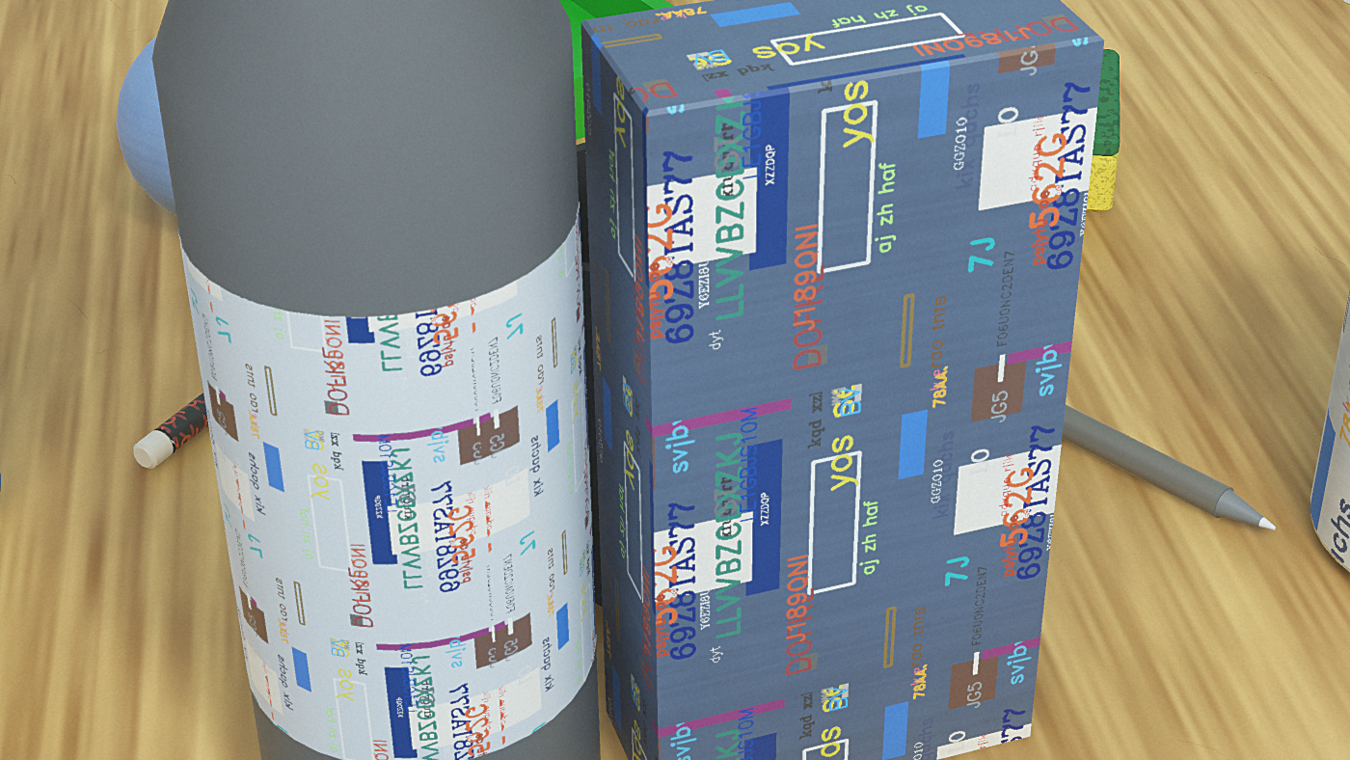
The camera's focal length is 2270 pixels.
What depth would a depth sensor at the camera report for the box @ (831,366)?
A) 44.9 centimetres B) 85.9 centimetres
Answer:
A
From this vantage point, how far off is the point at (1257,52)?
A) 81.8 centimetres B) 57.4 centimetres C) 28.3 centimetres D) 40.3 centimetres
Answer:
A
How distant is the box @ (831,366) from the point at (195,92)?
A) 21.4 centimetres B) 13.5 centimetres C) 5.4 centimetres D) 8.5 centimetres
Answer:
B
Can you tell if the point at (845,550) is closer to the camera than the point at (88,278)?
A) No B) Yes
Answer:
B
Need depth of the point at (84,17) from the camera.
A) 173.8 centimetres B) 85.1 centimetres
Answer:
B
What distance is the point at (834,310) from the camera at?
A) 44.1 centimetres B) 75.5 centimetres
Answer:
A
